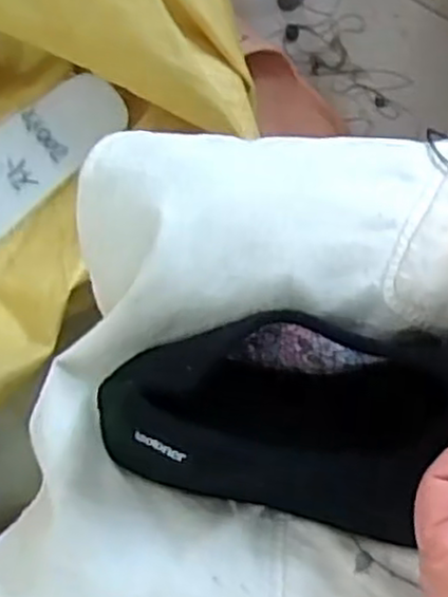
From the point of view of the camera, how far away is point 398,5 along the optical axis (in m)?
0.905

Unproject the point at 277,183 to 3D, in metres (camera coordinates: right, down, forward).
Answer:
(0.026, -0.054, 0.365)

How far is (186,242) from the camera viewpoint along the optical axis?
0.356 meters

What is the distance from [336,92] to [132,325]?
1.894ft

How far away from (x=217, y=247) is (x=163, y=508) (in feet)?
0.392

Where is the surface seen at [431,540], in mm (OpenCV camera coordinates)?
(76, 89, 275)

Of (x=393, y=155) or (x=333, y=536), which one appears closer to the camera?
(x=333, y=536)

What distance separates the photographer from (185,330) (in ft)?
1.233

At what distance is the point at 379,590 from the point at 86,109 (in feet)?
1.557

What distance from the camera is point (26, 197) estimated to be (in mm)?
664

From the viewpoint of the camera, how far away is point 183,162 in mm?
375

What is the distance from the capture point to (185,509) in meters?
0.348

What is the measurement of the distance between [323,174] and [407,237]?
0.051 meters

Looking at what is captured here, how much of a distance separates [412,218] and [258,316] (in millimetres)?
85

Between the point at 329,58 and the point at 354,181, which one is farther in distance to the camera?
the point at 329,58

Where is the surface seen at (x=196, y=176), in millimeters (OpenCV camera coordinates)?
(-12, -56, 366)

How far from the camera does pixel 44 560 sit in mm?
353

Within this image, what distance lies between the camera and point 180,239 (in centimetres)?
35.7

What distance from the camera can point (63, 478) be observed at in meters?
0.369

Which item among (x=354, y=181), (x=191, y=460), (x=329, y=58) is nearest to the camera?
(x=191, y=460)

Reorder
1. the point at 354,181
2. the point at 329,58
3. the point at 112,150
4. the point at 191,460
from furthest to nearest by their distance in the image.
the point at 329,58 → the point at 112,150 → the point at 354,181 → the point at 191,460

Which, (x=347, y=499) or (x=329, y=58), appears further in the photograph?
(x=329, y=58)

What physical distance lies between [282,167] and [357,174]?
0.036 m
